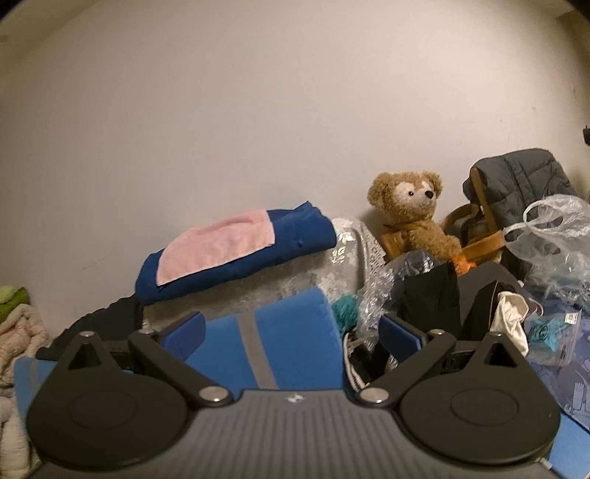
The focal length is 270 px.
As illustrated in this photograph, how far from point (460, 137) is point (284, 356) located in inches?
40.76

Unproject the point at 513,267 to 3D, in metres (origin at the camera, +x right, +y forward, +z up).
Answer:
(0.630, 0.606, -0.051)

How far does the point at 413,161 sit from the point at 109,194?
3.574ft

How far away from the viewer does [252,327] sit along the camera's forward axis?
24.68 inches

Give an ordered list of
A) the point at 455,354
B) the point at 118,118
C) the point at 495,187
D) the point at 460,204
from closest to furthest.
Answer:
1. the point at 455,354
2. the point at 495,187
3. the point at 118,118
4. the point at 460,204

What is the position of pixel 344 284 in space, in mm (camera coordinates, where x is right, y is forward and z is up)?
(142, 742, -93)

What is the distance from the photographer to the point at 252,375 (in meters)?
0.596

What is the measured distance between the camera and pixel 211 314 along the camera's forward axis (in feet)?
2.250

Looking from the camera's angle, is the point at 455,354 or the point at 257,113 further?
the point at 257,113

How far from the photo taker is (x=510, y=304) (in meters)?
0.405

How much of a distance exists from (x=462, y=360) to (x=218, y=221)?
82.9 centimetres

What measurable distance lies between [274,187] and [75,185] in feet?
2.504

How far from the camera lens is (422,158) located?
2.960ft

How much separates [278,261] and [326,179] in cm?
35.3

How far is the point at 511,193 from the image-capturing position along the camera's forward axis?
2.053ft

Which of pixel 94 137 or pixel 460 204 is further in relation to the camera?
pixel 460 204

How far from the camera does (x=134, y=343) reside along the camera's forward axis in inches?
2.95

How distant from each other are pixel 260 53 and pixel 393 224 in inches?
28.99

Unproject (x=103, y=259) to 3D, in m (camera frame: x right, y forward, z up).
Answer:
(-0.683, 0.828, -0.035)

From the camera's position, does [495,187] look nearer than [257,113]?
Yes

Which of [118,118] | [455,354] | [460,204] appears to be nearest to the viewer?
[455,354]

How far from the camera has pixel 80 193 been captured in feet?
2.581

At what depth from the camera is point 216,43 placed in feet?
2.470
